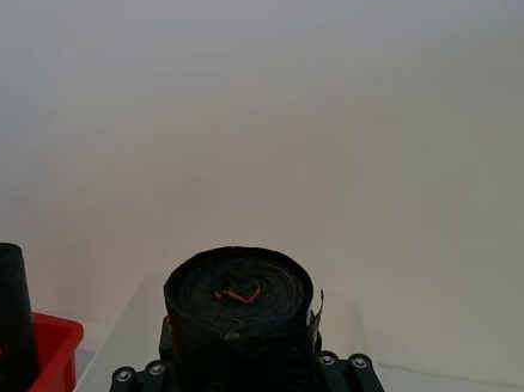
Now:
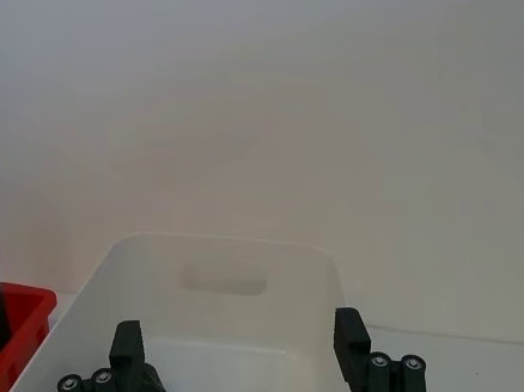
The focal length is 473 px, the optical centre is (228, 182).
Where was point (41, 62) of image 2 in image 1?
[77, 98]
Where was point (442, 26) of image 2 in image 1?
[474, 78]
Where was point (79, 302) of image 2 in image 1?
[110, 341]
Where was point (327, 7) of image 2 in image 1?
[360, 56]
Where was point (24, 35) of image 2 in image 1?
[63, 72]
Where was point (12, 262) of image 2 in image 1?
[38, 288]
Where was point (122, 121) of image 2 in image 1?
[154, 157]
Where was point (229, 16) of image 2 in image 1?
[263, 61]
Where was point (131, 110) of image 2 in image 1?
[163, 147]
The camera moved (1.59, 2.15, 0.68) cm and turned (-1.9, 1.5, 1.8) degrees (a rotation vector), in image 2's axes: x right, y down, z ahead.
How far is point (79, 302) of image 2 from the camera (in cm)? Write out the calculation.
In image 1: (110, 341)
Lens distortion: small
Corrected for the turn = (110, 341) rotated by (1.9, -1.5, -1.8) degrees = (103, 329)
Disparity in y = 329 − 302 = 27 px
Pixels from centre = 329 − 182 = 147 px
Depth = (focal length × move down − pixels from centre × move ahead) / disparity = (473 × 2.15 − 147 × 0.68) / 27 = (1016.95 − 99.96) / 27 = 916.99 / 27 = 34.0 cm
